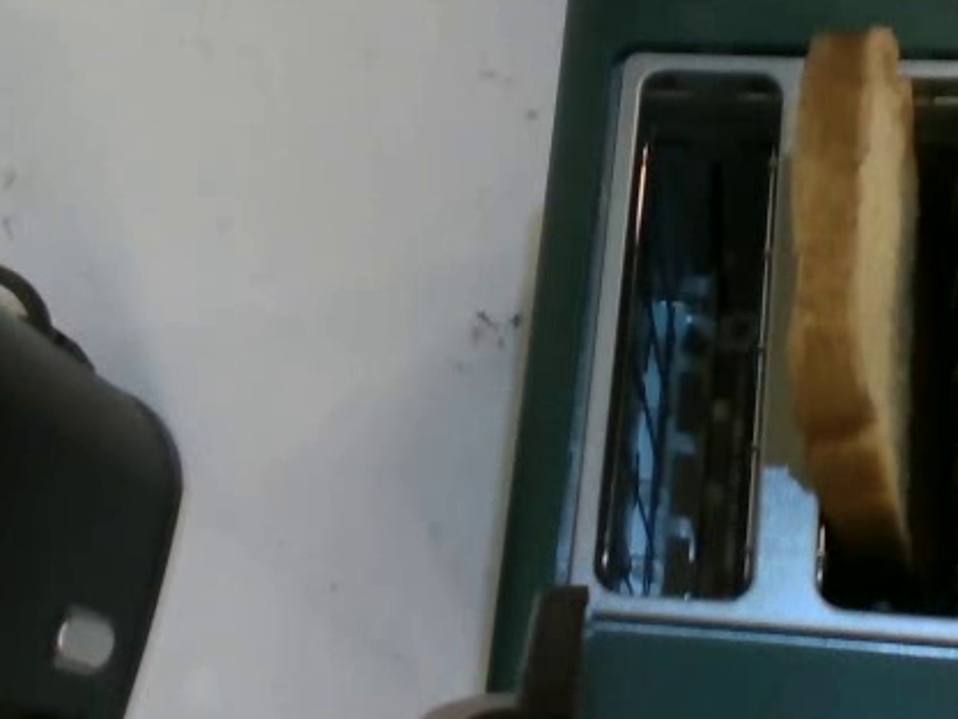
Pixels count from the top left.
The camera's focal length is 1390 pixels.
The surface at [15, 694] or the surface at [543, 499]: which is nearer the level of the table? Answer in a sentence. It's the surface at [15, 694].
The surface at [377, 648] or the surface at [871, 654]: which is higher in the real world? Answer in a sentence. It's the surface at [871, 654].
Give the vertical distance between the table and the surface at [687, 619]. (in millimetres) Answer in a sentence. Its height is 159 millimetres.
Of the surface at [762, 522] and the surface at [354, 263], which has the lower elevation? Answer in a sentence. It's the surface at [354, 263].
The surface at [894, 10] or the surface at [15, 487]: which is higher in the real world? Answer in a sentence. The surface at [894, 10] is higher.
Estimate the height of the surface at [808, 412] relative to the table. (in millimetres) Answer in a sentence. Its height is 192 millimetres.
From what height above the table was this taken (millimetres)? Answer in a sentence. It's 453 millimetres up.
